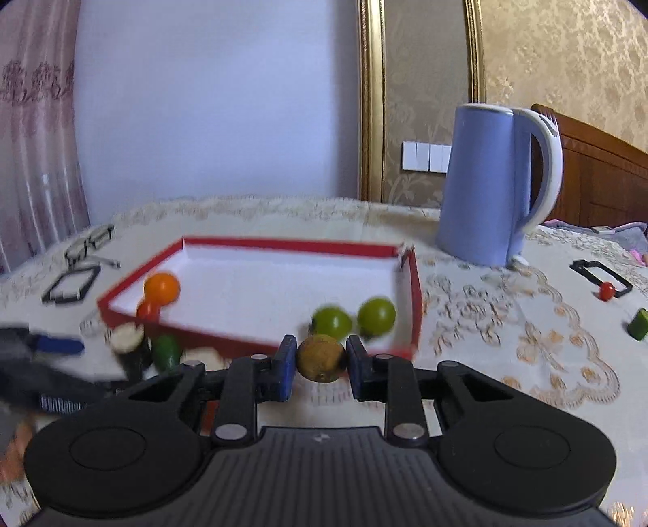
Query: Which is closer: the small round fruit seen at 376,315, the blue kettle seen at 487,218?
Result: The small round fruit is in front.
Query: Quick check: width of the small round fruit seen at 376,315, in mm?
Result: My estimate is 33 millimetres.
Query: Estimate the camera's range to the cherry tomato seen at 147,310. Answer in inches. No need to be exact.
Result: Looks like 10 inches.
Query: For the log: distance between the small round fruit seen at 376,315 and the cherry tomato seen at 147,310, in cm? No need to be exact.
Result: approx 22 centimetres
